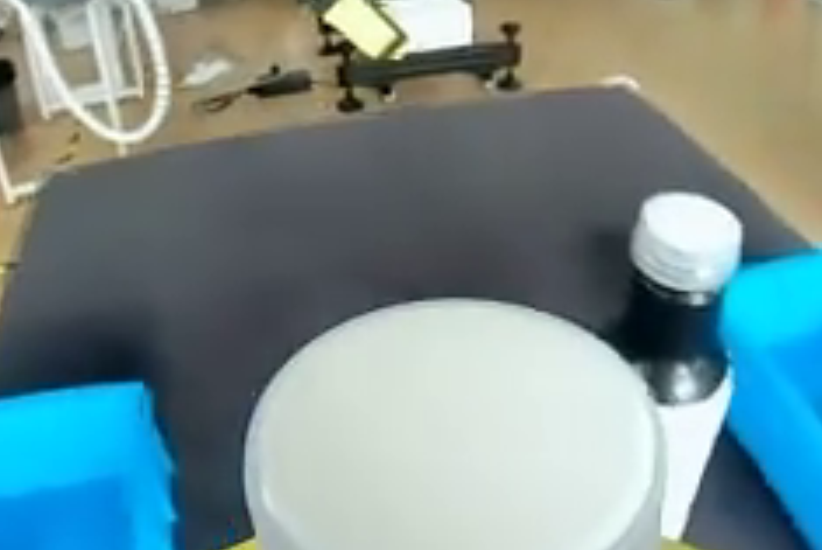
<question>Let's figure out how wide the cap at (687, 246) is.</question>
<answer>0.041 m</answer>
